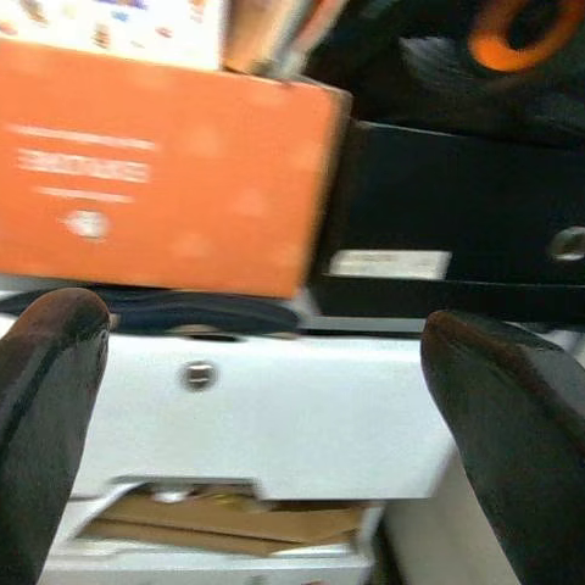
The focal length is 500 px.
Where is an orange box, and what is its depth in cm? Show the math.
Position in the image: (73, 182)
Opposite edges: (62, 276), (96, 57)
Size in the image = sqrt((96 - 62)^2 + (276 - 57)^2) = 222 px
Real size ≈ 13.4 cm
Depth = focal length * real size / size in the image = 500 * 13.4 / 222 = 30.2 cm
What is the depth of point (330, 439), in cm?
38.5
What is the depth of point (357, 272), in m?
0.316
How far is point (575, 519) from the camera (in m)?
0.060
